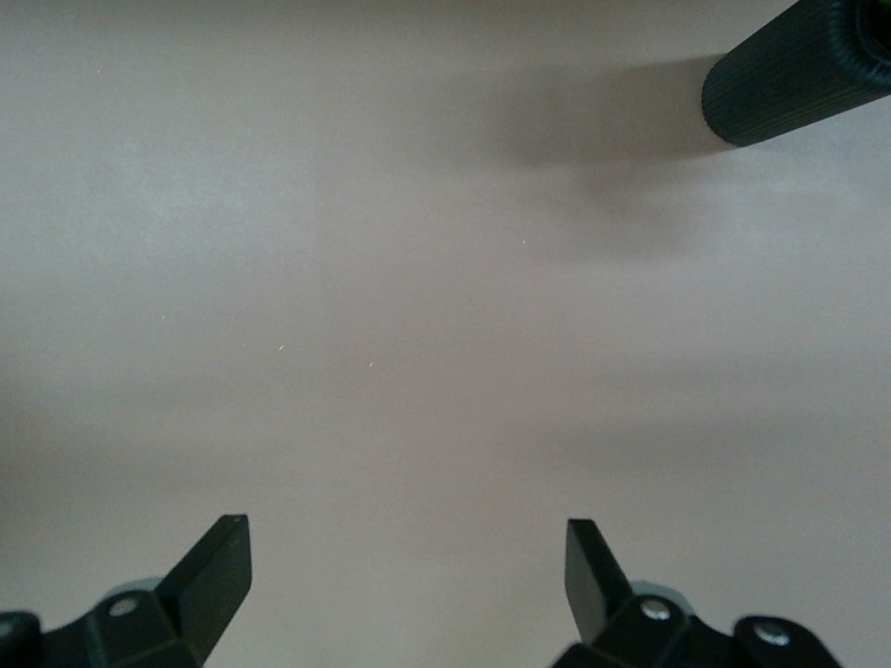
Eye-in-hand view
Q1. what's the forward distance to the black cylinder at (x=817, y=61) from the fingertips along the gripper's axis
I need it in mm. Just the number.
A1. 247

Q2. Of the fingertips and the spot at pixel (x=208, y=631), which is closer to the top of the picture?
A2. the fingertips

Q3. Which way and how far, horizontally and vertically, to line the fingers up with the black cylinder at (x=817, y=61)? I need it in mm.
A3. right 279, then up 231

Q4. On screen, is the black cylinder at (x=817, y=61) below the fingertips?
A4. no

